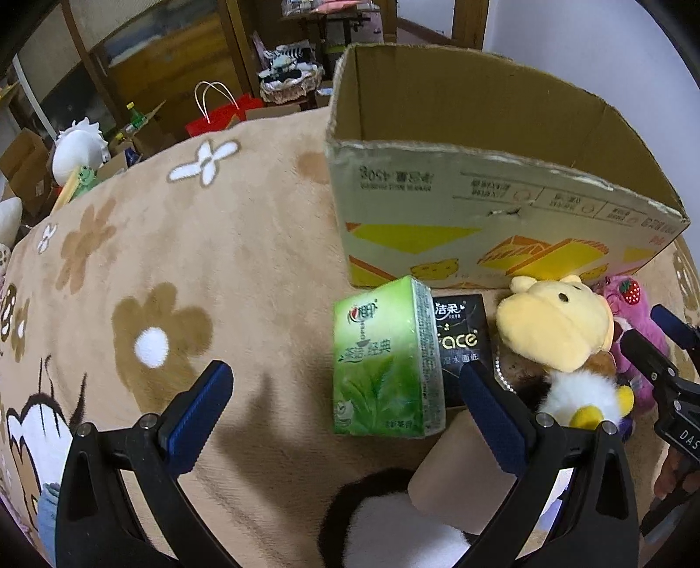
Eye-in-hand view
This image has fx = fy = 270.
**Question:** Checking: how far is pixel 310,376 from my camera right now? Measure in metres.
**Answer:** 0.152 meters

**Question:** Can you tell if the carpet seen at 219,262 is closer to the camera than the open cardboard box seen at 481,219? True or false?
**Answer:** False

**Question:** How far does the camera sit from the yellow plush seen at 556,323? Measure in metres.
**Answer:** 0.101 meters

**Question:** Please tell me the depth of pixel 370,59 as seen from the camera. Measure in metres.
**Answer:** 0.143 meters

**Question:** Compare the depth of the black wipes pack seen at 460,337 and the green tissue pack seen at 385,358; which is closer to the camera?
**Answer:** The green tissue pack

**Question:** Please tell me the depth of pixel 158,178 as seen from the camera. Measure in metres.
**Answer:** 0.258 meters

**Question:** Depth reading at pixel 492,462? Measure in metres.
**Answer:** 0.082 meters

